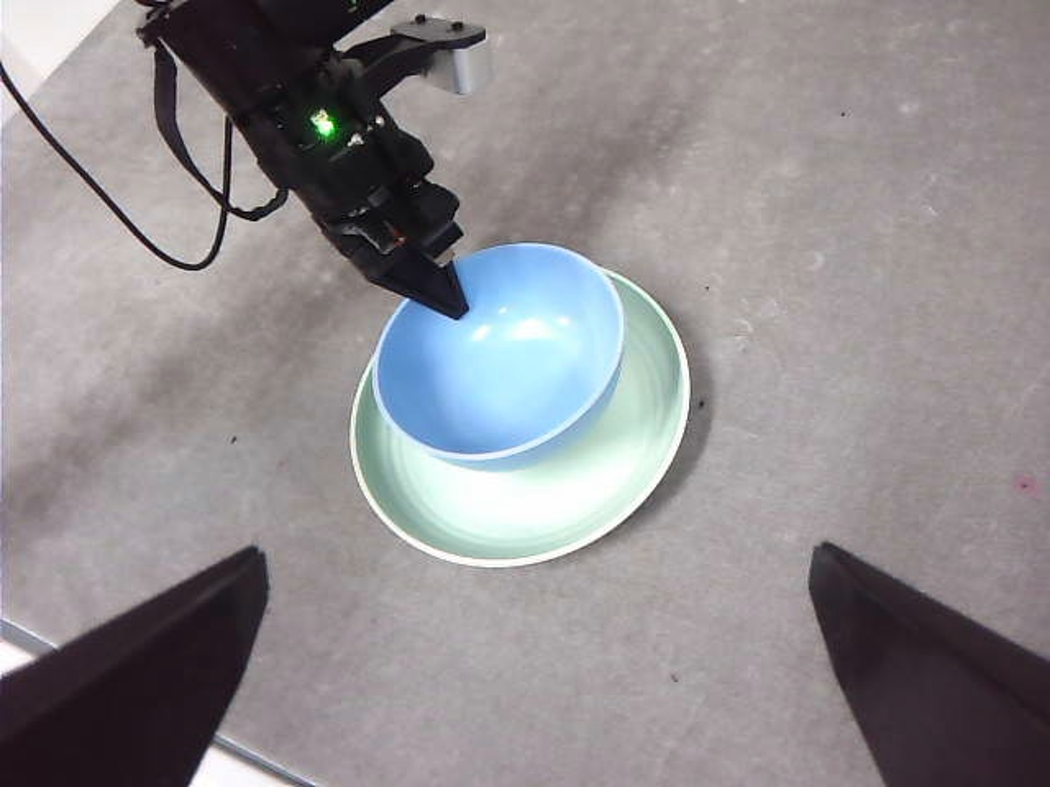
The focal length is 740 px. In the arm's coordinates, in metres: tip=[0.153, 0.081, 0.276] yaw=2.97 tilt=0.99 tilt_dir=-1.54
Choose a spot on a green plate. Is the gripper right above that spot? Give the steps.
Green plate: at (537, 512)
Going straight down, the gripper lands at: (701, 772)
Offset right in the image ~ -0.073 m
Offset up in the image ~ 0.129 m
Image right, in the arm's axes = (cos(yaw), sin(yaw)) = (cos(2.97), sin(2.97)) = (-0.985, 0.171)
Image up, in the arm's axes = (-sin(yaw), cos(yaw)) = (-0.171, -0.985)
Move = offset right * image right + offset up * image up = -0.073 * (-0.985, 0.171) + 0.129 * (-0.171, -0.985) = (0.050, -0.140) m
Goal = tip + move = (0.153, 0.081) + (0.050, -0.140) = (0.203, -0.059) m
Distance to move = sqrt(0.050**2 + (-0.140)**2) = 0.149 m
Lined up (within 0.02 m)? 0.149 >= 0.02, so no
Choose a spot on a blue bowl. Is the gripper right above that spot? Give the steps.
Blue bowl: at (494, 386)
Going straight down, the gripper lands at: (701, 772)
Offset right in the image ~ -0.091 m
Offset up in the image ~ 0.198 m
Image right, in the arm's axes = (cos(yaw), sin(yaw)) = (cos(2.97), sin(2.97)) = (-0.985, 0.171)
Image up, in the arm's axes = (-sin(yaw), cos(yaw)) = (-0.171, -0.985)
Move = offset right * image right + offset up * image up = -0.091 * (-0.985, 0.171) + 0.198 * (-0.171, -0.985) = (0.056, -0.211) m
Goal = tip + move = (0.153, 0.081) + (0.056, -0.211) = (0.209, -0.130) m
Distance to move = sqrt(0.056**2 + (-0.211)**2) = 0.218 m
Lined up (within 0.02 m)? 0.218 >= 0.02, so no
